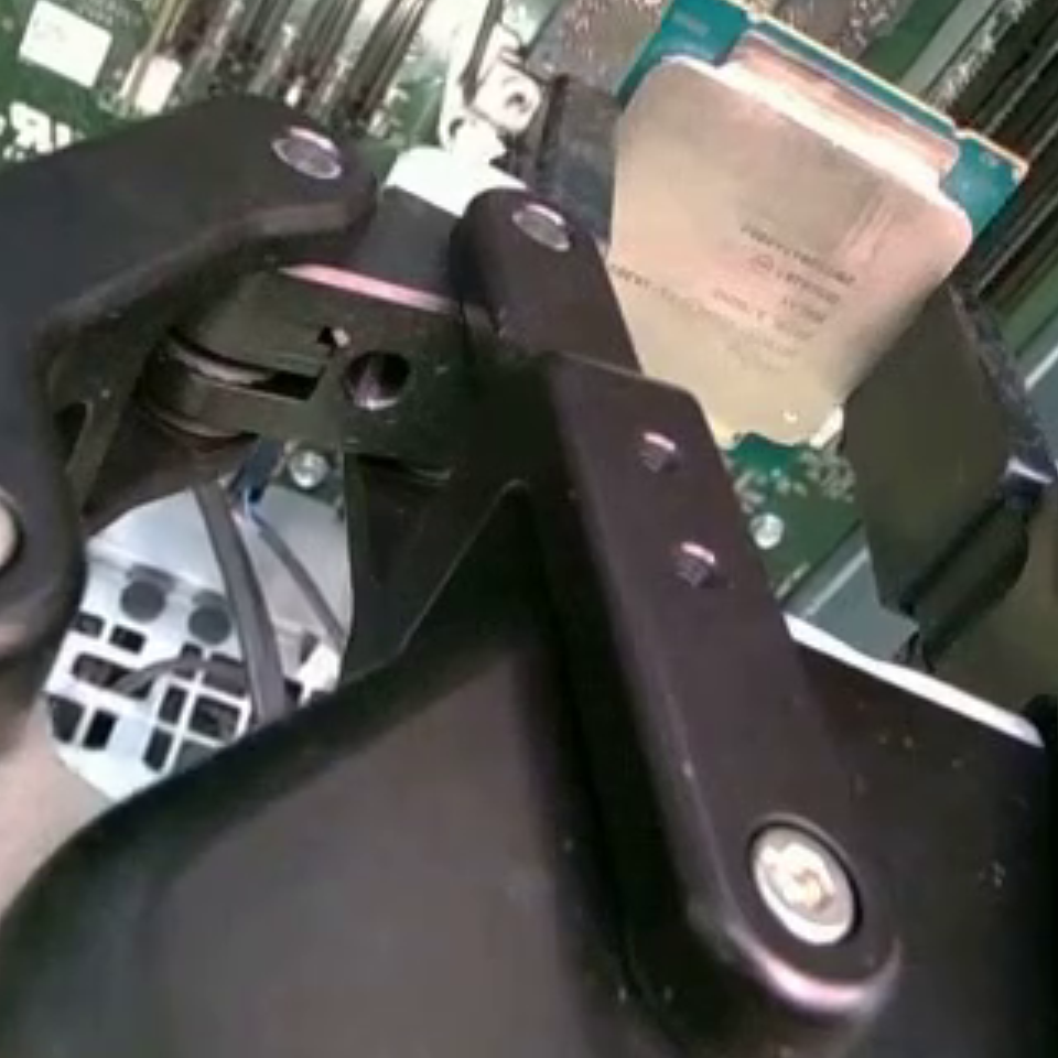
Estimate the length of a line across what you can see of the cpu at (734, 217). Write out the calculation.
Real span ≈ 3.9 cm
Opposite edges: (617, 150), (906, 316)
Span in the image = √((906 - 617)² + (316 - 150)²) = 333 px
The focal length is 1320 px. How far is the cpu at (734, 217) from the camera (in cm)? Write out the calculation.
Depth = focal length × real span / span in the image = 1320 × 3.9 / 333 = 15.5 cm
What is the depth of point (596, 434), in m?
0.085
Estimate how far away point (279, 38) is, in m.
0.221
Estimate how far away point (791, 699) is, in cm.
7.2
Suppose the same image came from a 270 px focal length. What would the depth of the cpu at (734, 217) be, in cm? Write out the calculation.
Depth = focal length × real span / span in the image = 270 × 3.9 / 333 = 3.2 cm
